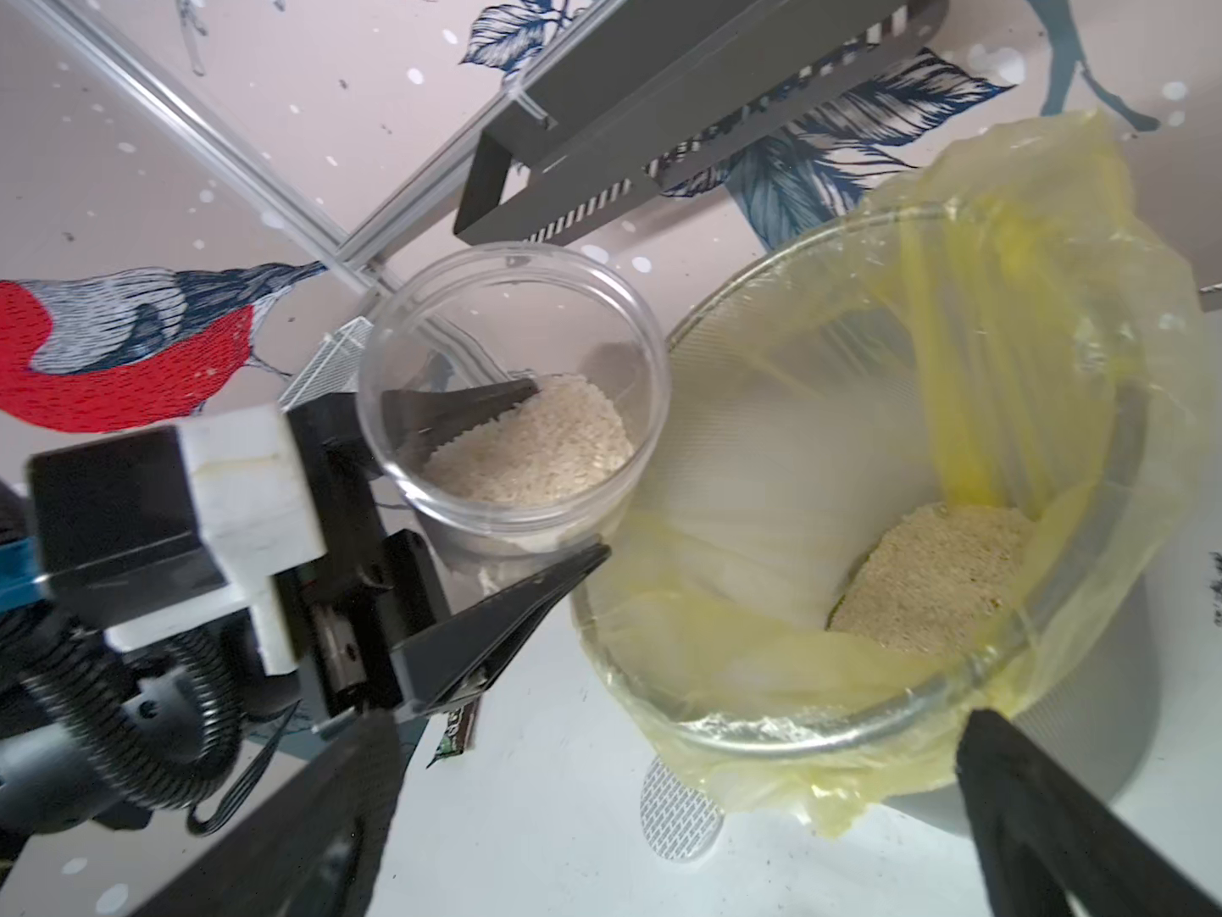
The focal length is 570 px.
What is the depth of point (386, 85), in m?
0.610
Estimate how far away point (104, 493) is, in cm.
12.0
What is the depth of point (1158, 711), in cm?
34.0
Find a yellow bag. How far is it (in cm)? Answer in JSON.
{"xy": [963, 347], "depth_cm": 32.0}
